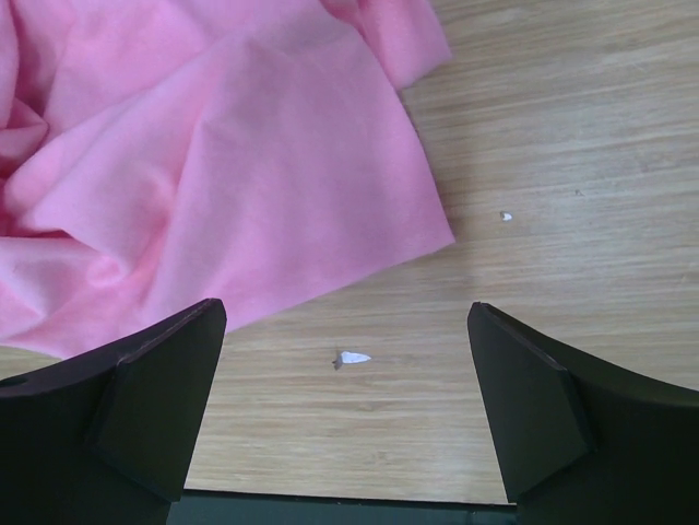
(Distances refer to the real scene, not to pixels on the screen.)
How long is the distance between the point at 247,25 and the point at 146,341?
148 mm

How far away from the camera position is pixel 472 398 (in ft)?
0.711

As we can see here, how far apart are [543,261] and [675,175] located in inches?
2.34

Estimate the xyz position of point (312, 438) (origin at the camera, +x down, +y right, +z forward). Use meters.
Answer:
(0.101, -0.022, 0.245)

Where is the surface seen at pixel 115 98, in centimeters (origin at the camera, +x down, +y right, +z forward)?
(-8.0, -11.6, 20.8)

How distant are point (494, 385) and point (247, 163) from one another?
0.481 ft

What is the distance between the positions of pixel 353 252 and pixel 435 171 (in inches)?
2.10

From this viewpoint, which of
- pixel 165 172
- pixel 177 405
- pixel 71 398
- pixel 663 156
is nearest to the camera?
pixel 71 398

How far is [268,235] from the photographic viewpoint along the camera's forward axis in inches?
8.37

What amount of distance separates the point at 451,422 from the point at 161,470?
0.159 meters

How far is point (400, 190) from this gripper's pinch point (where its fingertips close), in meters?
0.070

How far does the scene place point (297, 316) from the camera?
8.79 inches

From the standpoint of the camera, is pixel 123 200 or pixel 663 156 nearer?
pixel 663 156

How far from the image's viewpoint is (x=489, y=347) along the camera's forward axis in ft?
0.422

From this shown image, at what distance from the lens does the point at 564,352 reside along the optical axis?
9.7cm

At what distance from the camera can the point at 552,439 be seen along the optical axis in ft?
0.290

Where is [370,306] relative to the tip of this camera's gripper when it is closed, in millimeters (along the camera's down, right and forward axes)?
(4, 13, 64)

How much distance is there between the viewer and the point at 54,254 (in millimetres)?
225

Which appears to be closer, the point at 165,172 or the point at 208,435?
the point at 165,172

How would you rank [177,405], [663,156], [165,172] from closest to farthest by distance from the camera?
[177,405], [663,156], [165,172]

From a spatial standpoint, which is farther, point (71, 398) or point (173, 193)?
point (173, 193)

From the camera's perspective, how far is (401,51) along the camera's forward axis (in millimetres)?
176

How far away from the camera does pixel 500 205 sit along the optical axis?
18.6 centimetres

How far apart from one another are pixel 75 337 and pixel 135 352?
19.6 centimetres

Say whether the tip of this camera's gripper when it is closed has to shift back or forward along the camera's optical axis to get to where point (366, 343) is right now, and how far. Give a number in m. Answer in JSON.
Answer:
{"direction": "forward", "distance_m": 0.070}

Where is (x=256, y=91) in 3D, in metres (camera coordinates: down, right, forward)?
(-0.077, -0.043, 0.193)

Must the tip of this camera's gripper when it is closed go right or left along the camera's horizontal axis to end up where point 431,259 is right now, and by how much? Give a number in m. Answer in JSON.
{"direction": "right", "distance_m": 0.040}
